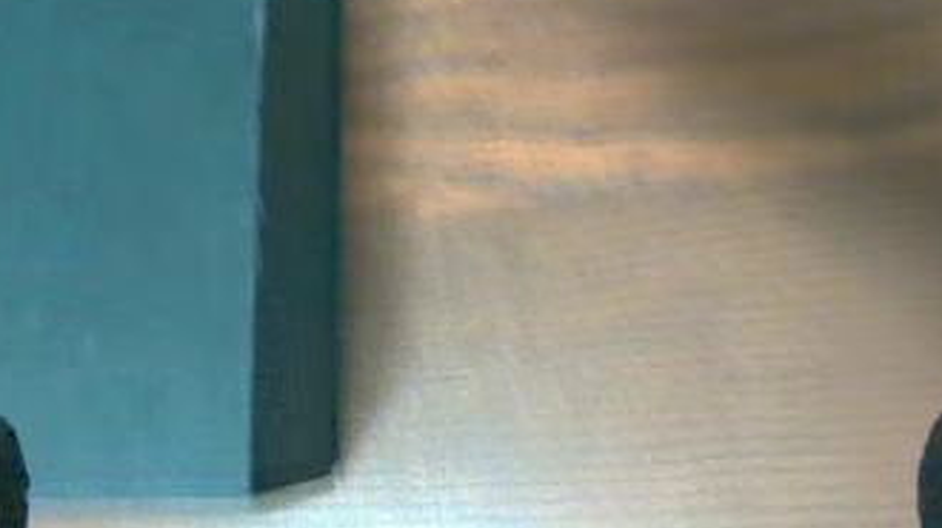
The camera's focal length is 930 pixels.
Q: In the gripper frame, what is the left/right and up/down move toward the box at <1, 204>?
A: 13.5 centimeters to the left, 5.6 centimeters down
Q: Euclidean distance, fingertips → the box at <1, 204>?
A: Around 22.2 centimeters
